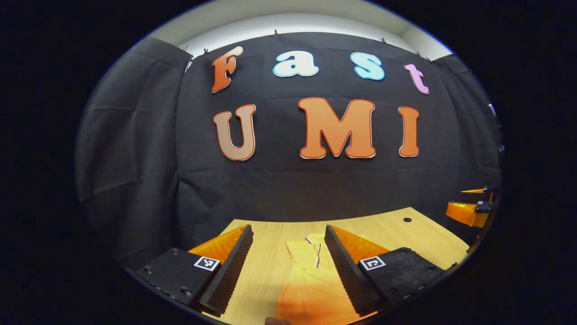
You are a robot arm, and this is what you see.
Operator: Depth of the wooden table located at <266, 271> from the viewer?
(A) 38 cm (B) 54 cm (C) 78 cm
Robot: (A)
Operator: Work out how far the surface at <346, 76> is from the camera's viewpoint.
(A) 30 cm (B) 58 cm
Robot: (B)
Operator: How far away does the surface at <363, 201> sit from the point where this was shot?
(A) 162 cm (B) 72 cm (C) 108 cm
Robot: (B)
Operator: Distance of the surface at <208, 92> from the lens?
(A) 122 cm (B) 220 cm (C) 37 cm (D) 67 cm
Robot: (D)
Operator: Give the 3D distance separating the wooden table located at <266, 271> and the surface at <363, 201>.
(A) 35 cm (B) 19 cm (C) 64 cm
Robot: (C)
Operator: i need the depth for the surface at <256, 118>
(A) 130 cm (B) 68 cm
Robot: (B)
Operator: Next, the distance between the surface at <346, 76> and the surface at <208, 92>.
(A) 80 cm (B) 17 cm (C) 37 cm (D) 175 cm
Robot: (A)
